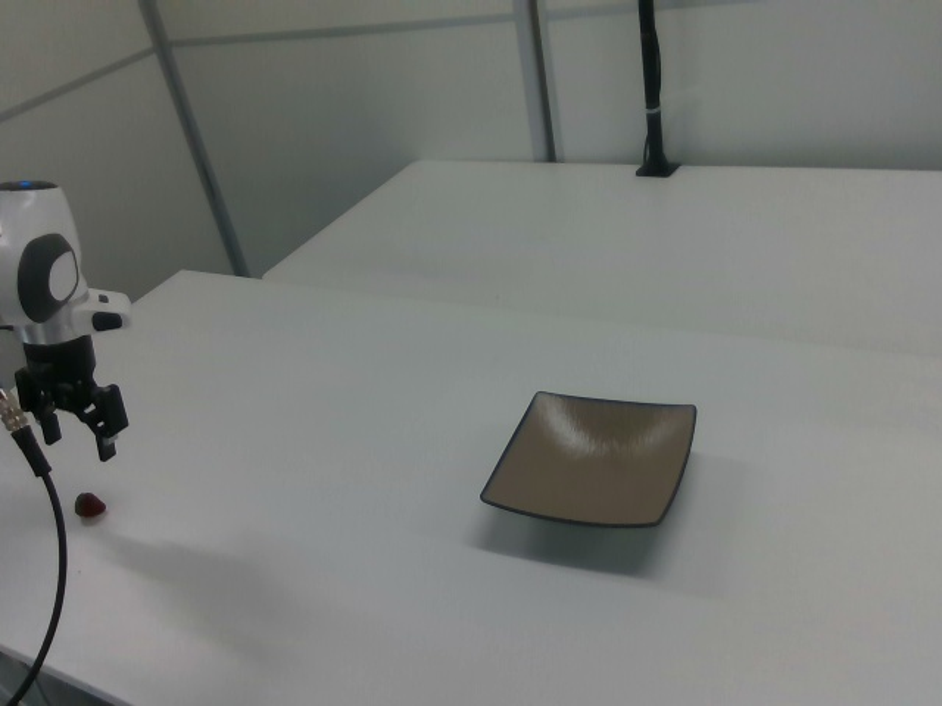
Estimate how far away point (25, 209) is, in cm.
94.8
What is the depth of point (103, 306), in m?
1.05
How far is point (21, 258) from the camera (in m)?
0.90
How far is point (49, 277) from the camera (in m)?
0.92
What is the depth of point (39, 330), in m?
1.02
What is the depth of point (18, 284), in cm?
89.9
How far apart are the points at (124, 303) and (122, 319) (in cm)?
2.4
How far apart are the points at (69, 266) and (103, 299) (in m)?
0.10
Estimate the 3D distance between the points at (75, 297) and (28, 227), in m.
0.12
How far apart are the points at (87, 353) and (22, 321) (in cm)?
14.9
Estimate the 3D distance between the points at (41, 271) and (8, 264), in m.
0.03
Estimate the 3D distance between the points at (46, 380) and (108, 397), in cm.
7.1
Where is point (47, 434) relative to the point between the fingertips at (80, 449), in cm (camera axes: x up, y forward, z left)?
1.9, 0.1, 4.2
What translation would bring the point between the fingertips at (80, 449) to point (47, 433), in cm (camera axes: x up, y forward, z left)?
2.1, 0.0, 4.2
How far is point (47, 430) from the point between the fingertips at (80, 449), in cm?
4.8
